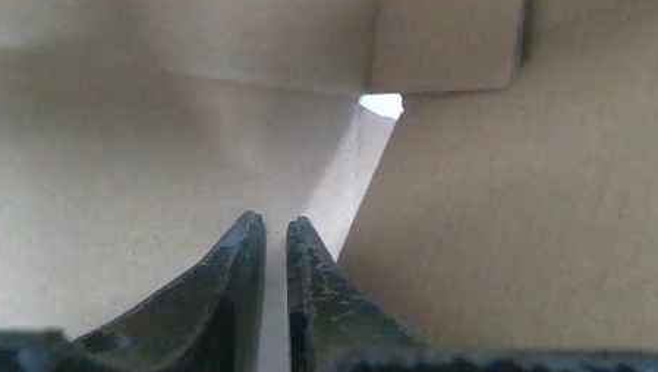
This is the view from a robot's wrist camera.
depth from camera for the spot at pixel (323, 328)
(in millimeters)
~82 millimeters
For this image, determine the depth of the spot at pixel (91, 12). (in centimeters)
~15.1 centimeters
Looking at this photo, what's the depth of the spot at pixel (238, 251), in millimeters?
~116 millimeters
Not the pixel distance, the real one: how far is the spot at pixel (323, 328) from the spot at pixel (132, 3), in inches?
~4.3 inches
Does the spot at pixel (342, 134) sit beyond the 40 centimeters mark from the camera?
nope
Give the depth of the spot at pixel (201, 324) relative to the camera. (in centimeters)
~8.3 centimeters
